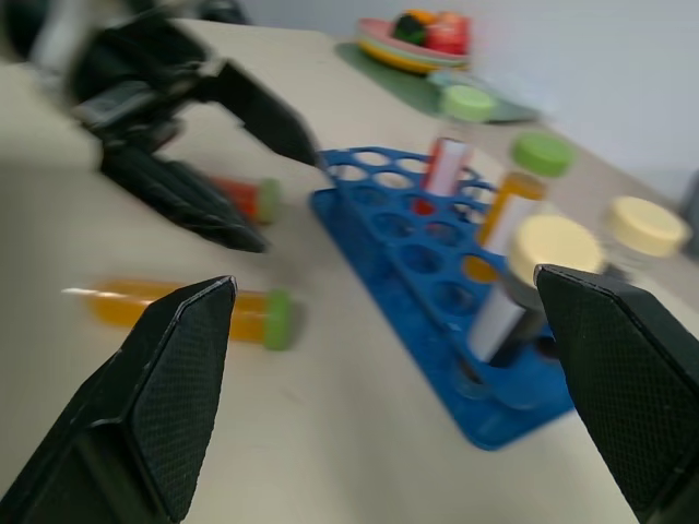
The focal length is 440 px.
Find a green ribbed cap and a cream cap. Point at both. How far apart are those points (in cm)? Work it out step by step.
Green ribbed cap: pixel (542, 153), depth ≈ 24.1 cm
Cream cap: pixel (547, 239), depth ≈ 16.4 cm
Difference across the image ≈ 6.2 cm
Depth difference = 24.1 − 16.4 = 7.7 cm
Distance = √(difference across the image² + depth difference²) = √(6.2² + 7.7²) = 9.9 cm
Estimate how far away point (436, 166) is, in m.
0.313
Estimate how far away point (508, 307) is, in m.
0.185
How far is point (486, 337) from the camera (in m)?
0.204
